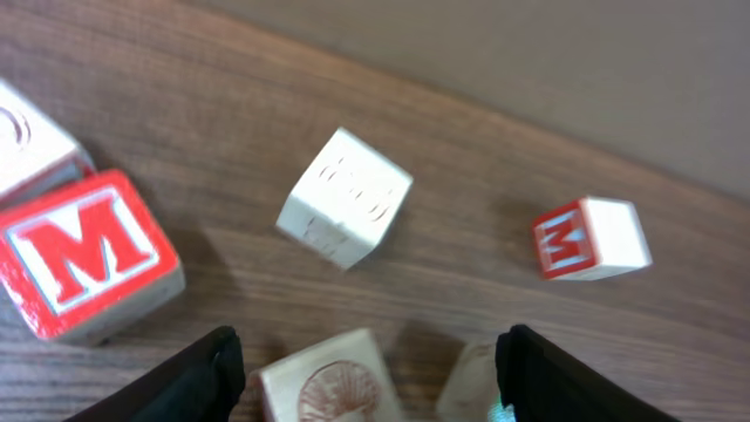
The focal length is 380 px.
need to line the fingers up with the baseball cube located at (x=592, y=247), which way, left or right?
Right
How far sideways must you move the gripper to be aligned with the red shell drawing located at (x=340, y=393) in inches?
Left 0.3 in
what's the forward distance to the baseball cube located at (x=592, y=247) from the fingertips along the approach axis
In inches, please.
2.5 in
Work out how far the red shell drawing located at (x=340, y=393) is from the camera's viewpoint. In inches, please.
3.8 in
